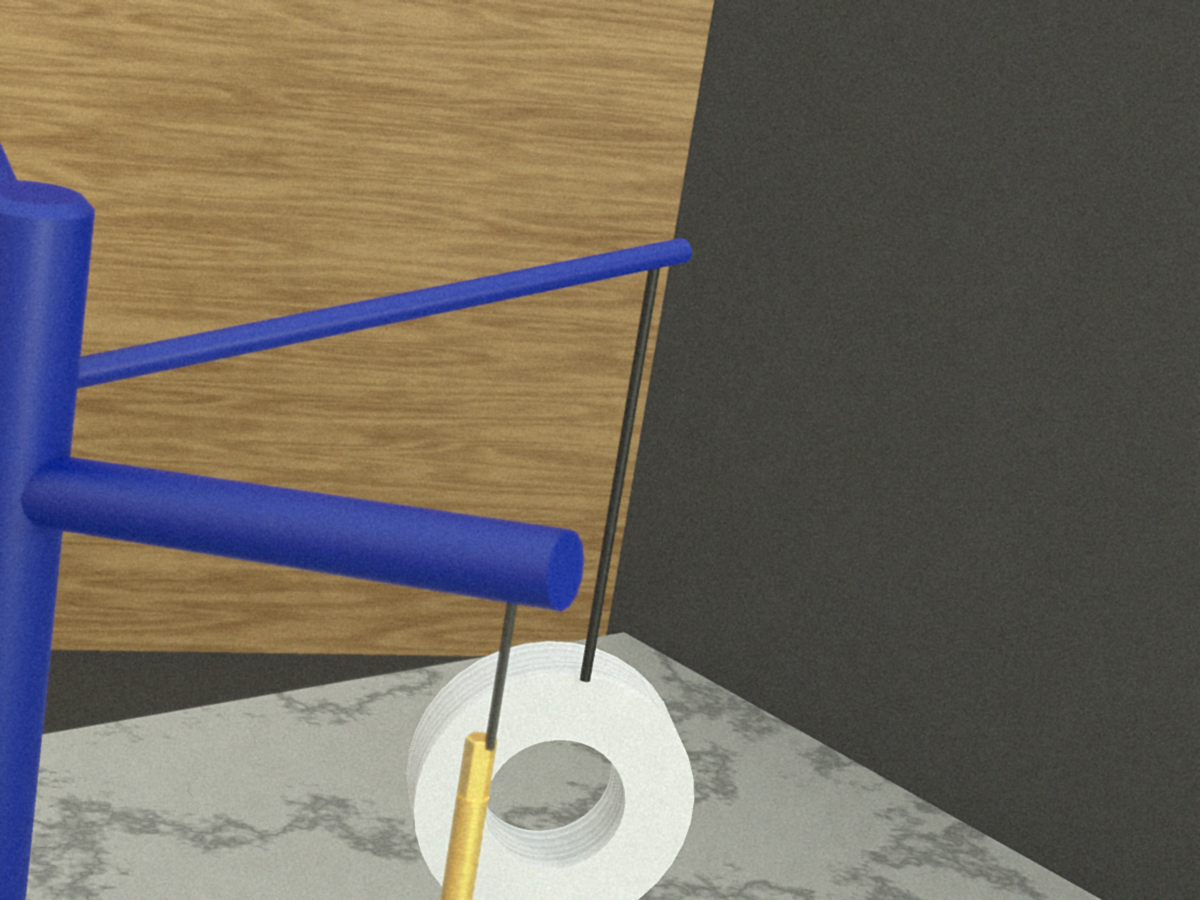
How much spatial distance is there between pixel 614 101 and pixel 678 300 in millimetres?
1546

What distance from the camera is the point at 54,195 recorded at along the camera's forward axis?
1.346ft

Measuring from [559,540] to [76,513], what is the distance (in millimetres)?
87

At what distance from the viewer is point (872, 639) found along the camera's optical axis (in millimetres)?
1109

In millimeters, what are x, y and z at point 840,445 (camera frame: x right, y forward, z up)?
(107, 1113, 2)

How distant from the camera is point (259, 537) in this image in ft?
1.298

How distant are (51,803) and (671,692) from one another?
32.0cm

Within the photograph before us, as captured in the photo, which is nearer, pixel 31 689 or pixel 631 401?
pixel 31 689

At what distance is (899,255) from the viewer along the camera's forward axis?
3.539 feet

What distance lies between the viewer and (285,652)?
9.134 feet

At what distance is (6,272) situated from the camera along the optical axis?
404 mm

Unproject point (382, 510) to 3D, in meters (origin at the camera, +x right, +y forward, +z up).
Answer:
(-0.034, 0.389, -0.009)

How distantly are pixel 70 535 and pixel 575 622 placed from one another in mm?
593

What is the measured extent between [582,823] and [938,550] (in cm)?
51.7

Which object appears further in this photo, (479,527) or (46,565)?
(46,565)

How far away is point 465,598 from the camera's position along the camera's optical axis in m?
2.836

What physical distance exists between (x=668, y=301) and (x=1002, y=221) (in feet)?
0.670

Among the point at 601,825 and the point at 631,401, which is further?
the point at 601,825

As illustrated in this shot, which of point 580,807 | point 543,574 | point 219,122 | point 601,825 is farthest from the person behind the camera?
point 219,122

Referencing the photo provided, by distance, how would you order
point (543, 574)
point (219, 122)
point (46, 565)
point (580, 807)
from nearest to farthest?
point (543, 574) < point (46, 565) < point (580, 807) < point (219, 122)

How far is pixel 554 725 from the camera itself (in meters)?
0.556

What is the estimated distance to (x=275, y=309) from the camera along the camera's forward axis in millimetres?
2649

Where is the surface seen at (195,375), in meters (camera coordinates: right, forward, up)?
(-0.427, 2.644, 0.079)
